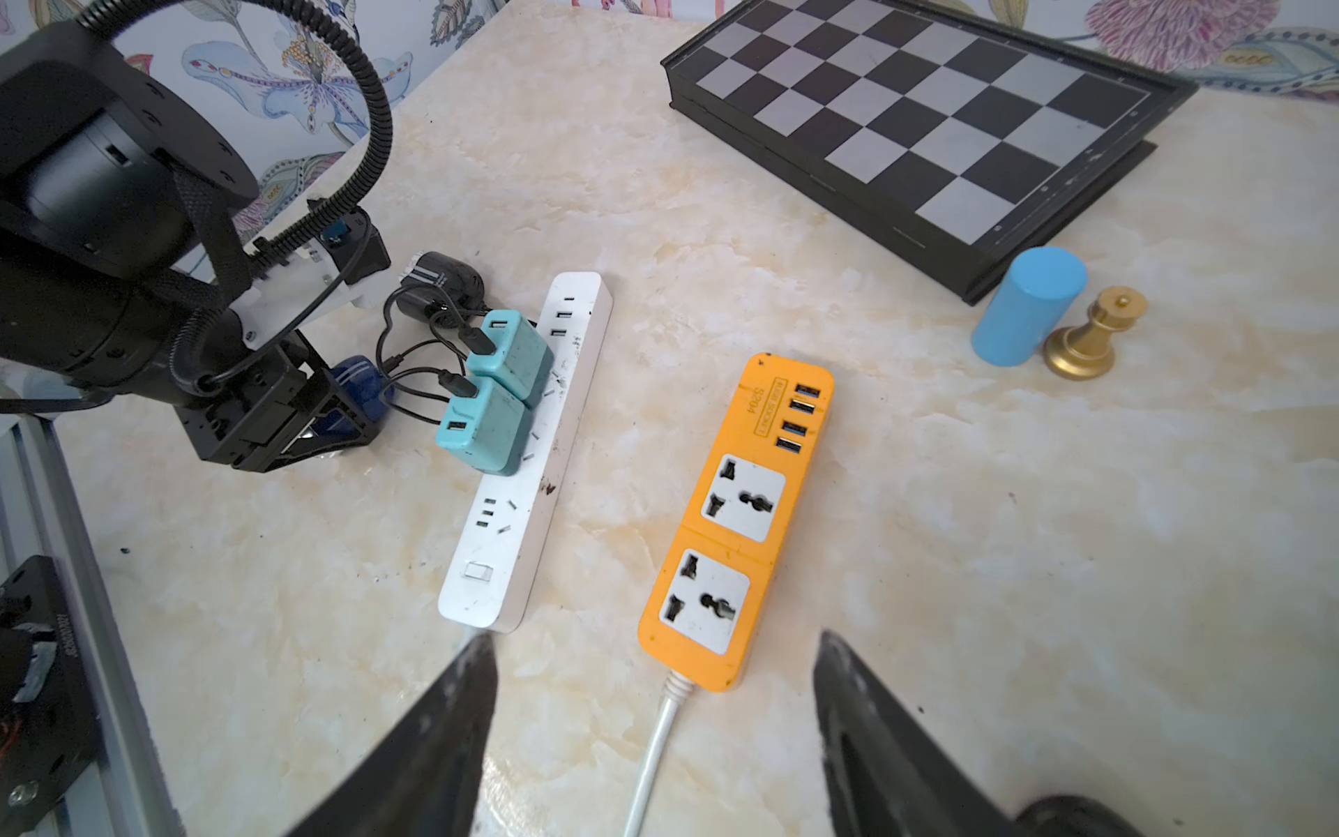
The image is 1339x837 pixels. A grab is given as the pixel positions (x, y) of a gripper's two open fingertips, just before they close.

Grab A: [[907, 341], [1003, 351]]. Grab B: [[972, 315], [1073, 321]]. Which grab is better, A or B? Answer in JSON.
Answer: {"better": "B", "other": "finger_hits_object"}

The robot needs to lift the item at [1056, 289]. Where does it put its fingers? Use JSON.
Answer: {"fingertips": [[969, 294], [1079, 338]]}

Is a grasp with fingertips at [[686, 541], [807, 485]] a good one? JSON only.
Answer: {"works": false, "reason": "too_narrow"}

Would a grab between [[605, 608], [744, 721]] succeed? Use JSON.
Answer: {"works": false, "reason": "off_balance"}

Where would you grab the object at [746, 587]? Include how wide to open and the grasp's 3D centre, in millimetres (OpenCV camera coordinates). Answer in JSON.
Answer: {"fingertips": [[687, 488], [812, 541]], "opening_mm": 72, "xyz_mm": [50, 56, 254]}

